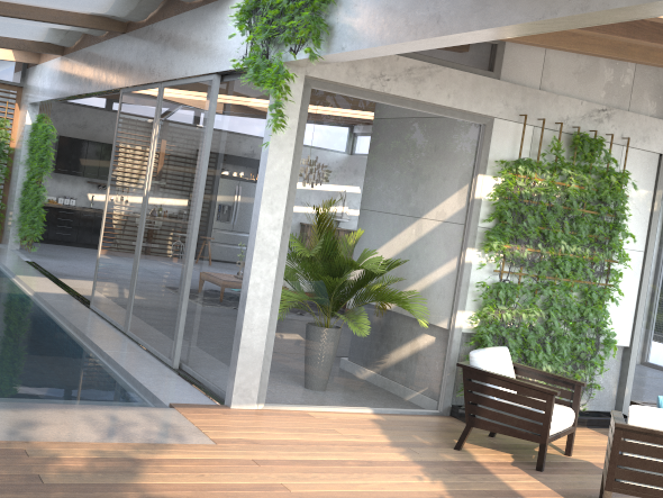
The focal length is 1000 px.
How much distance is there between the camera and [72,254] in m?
19.8

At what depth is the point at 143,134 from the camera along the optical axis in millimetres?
11294

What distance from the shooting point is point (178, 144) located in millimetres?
10022

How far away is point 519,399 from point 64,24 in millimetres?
7907

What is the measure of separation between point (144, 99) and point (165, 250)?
2.28 m

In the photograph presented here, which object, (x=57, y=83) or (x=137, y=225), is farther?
(x=57, y=83)

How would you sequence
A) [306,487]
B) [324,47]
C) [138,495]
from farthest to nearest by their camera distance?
[324,47]
[306,487]
[138,495]

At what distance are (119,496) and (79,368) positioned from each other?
153 inches

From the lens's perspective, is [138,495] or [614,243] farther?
[614,243]

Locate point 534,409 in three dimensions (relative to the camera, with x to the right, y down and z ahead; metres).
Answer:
(1.50, 1.19, 7.31)

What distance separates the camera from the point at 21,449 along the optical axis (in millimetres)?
5999

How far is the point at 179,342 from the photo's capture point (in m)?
9.29

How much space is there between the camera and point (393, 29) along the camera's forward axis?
609 centimetres

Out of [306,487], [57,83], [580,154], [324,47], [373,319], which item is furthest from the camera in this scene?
[57,83]

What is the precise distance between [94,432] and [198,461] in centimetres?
83

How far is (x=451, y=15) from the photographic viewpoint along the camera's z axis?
5.49 meters

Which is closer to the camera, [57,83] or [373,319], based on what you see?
[373,319]

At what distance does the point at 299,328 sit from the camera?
8088mm

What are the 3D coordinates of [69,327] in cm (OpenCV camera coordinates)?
(-288, 87, 1126)

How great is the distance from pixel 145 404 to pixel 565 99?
4.50 meters

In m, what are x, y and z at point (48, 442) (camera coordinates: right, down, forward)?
(-1.71, 1.17, 6.22)

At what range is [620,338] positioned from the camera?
9500 millimetres

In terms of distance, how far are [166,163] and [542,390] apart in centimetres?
489
